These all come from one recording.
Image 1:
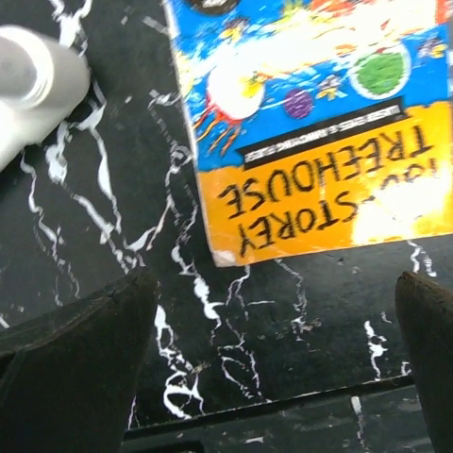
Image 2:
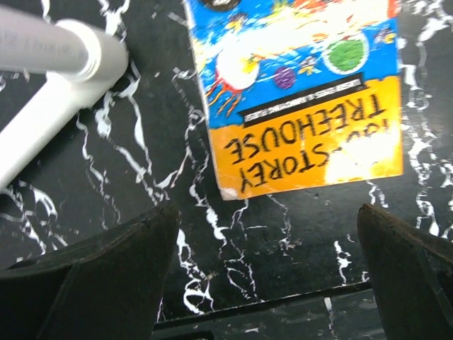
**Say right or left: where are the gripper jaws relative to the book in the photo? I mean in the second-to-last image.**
left

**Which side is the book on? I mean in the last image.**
right

